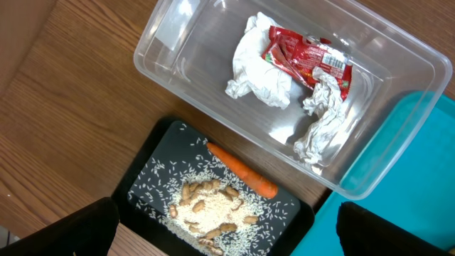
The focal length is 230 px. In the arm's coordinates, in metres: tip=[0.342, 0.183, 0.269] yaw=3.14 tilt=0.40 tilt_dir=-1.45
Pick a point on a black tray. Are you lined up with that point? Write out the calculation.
Black tray: pixel (174, 139)
Going straight down, the gripper lands at: (236, 140)
Gap right in the image ~ -0.100 m
Gap up in the image ~ 0.000 m
Image right, in the arm's axes = (cos(yaw), sin(yaw)) = (cos(3.14), sin(3.14)) = (-1.000, 0.002)
Image up, in the arm's axes = (-sin(yaw), cos(yaw)) = (-0.002, -1.000)
Move = gap right * image right + gap up * image up = -0.100 * (-1.000, 0.002) + 0.000 * (-0.002, -1.000) = (0.100, 0.000) m
Target = tip + move = (0.342, 0.183) + (0.100, 0.000) = (0.442, 0.183) m
Distance to move = sqrt(0.100**2 + 0.000**2) = 0.100 m
Lined up (within 0.02 m)? 0.100 >= 0.02, so no
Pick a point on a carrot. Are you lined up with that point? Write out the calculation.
Carrot: pixel (264, 188)
Going straight down, the gripper lands at: (236, 140)
Gap right in the image ~ 0.043 m
Gap up in the image ~ -0.068 m
Image right, in the arm's axes = (cos(yaw), sin(yaw)) = (cos(3.14), sin(3.14)) = (-1.000, 0.002)
Image up, in the arm's axes = (-sin(yaw), cos(yaw)) = (-0.002, -1.000)
Move = gap right * image right + gap up * image up = 0.043 * (-1.000, 0.002) + (-0.068) * (-0.002, -1.000) = (-0.043, 0.068) m
Target = tip + move = (0.342, 0.183) + (-0.043, 0.068) = (0.299, 0.251) m
Distance to move = sqrt((-0.043)**2 + 0.068**2) = 0.080 m
Lined up (within 0.02 m)? 0.080 >= 0.02, so no
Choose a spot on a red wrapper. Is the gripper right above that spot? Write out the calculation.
Red wrapper: pixel (297, 53)
Going straight down, the gripper lands at: (236, 140)
Gap right in the image ~ 0.081 m
Gap up in the image ~ 0.123 m
Image right, in the arm's axes = (cos(yaw), sin(yaw)) = (cos(3.14), sin(3.14)) = (-1.000, 0.002)
Image up, in the arm's axes = (-sin(yaw), cos(yaw)) = (-0.002, -1.000)
Move = gap right * image right + gap up * image up = 0.081 * (-1.000, 0.002) + 0.123 * (-0.002, -1.000) = (-0.081, -0.123) m
Target = tip + move = (0.342, 0.183) + (-0.081, -0.123) = (0.261, 0.060) m
Distance to move = sqrt((-0.081)**2 + (-0.123)**2) = 0.147 m
Lined up (within 0.02 m)? 0.147 >= 0.02, so no
